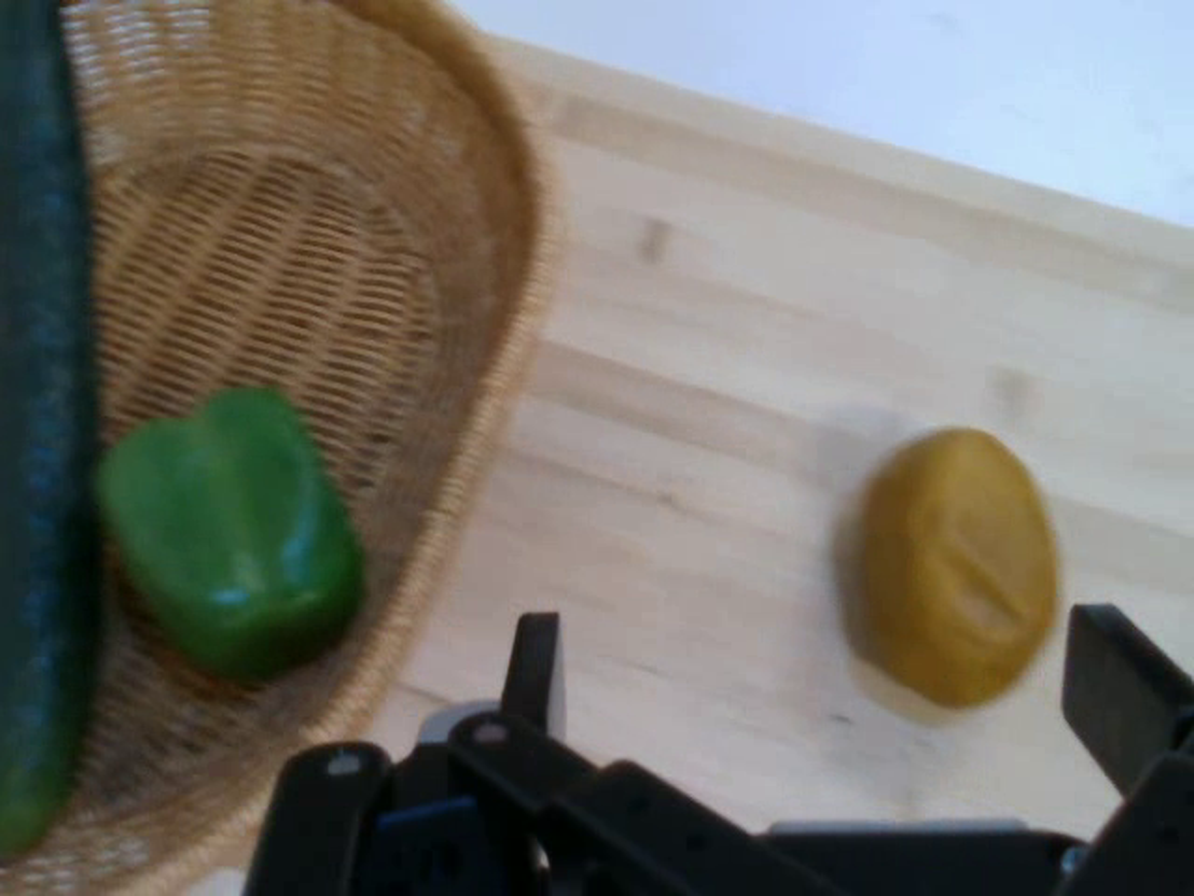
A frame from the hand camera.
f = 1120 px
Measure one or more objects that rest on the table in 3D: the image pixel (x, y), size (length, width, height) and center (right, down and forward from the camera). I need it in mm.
- yellow potato: [959, 583], [83, 52, 56], [115, 44, 376] mm

